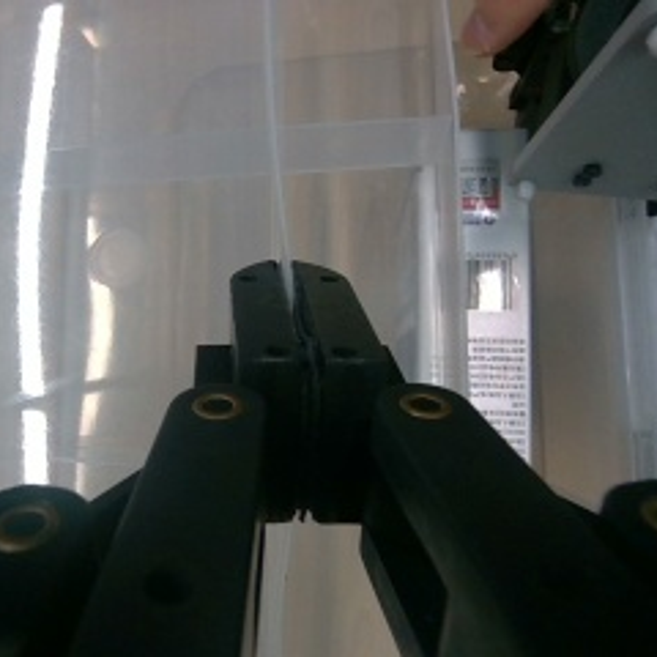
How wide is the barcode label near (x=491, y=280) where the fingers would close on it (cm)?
1.5
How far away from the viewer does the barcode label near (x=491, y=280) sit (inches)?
7.6
